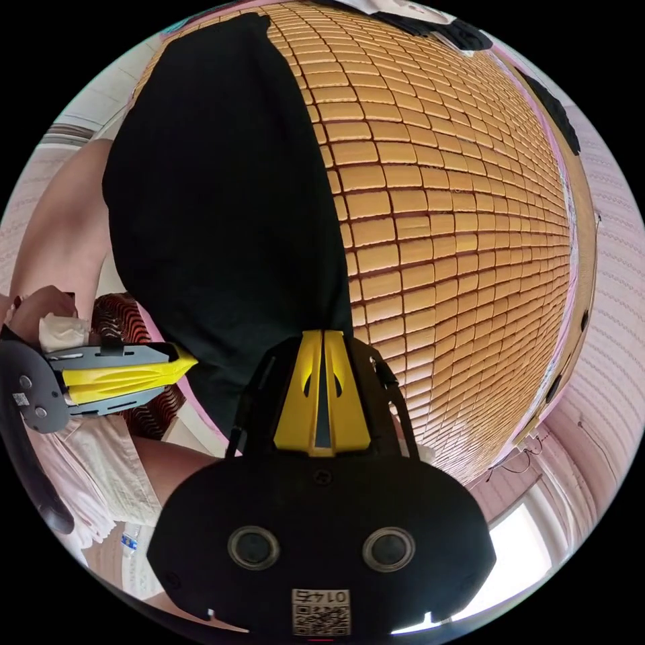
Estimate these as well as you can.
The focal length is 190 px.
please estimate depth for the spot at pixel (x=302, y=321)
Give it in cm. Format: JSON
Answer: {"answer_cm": 17.2}
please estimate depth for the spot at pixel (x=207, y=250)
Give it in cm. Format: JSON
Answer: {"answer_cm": 13.5}
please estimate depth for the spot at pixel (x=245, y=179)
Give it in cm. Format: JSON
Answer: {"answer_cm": 11.3}
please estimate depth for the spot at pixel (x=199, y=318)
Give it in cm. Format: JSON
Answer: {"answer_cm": 15.9}
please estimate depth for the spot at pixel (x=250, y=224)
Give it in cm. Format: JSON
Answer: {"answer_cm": 13.2}
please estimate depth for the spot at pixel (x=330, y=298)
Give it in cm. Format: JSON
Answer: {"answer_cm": 16.5}
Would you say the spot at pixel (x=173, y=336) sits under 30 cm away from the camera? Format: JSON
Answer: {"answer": true}
